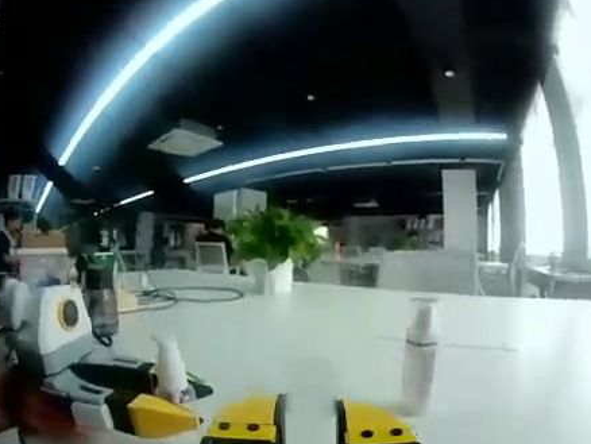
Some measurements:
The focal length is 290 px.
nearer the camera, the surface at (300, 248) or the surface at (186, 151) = surface at (300, 248)
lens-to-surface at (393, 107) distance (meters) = 3.3
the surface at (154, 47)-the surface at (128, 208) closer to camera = surface at (154, 47)
